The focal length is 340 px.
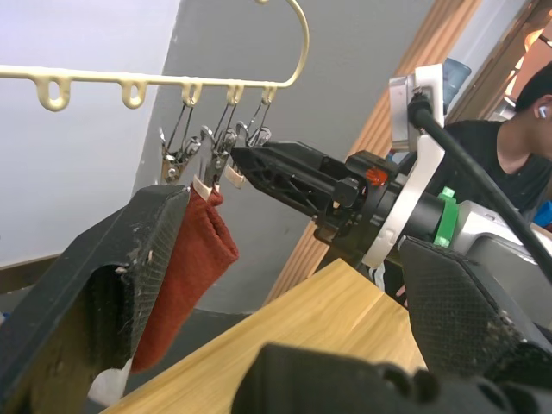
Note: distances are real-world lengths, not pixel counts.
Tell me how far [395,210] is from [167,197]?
0.121m

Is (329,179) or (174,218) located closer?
(174,218)

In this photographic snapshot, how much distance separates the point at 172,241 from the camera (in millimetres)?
85

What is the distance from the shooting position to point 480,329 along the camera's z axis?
6.9 centimetres

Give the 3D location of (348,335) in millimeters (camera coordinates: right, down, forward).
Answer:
(92, 166, 441)

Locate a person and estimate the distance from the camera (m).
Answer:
(530, 121), 0.848 m

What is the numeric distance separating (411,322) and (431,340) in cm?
1.1

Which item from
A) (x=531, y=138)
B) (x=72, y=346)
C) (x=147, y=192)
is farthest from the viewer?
(x=531, y=138)

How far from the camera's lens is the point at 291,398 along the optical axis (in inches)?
1.91

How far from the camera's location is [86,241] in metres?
0.067

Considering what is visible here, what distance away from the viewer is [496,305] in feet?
0.221

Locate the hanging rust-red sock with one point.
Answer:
(186, 277)

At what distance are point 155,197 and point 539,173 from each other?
1090 millimetres

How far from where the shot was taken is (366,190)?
0.170m

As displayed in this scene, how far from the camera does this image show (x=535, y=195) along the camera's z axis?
0.906 meters

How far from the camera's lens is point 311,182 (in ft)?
0.566

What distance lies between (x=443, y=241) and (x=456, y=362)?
102 mm

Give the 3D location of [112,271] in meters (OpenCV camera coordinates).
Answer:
(-0.030, 0.012, 0.061)

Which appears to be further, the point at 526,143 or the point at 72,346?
the point at 526,143
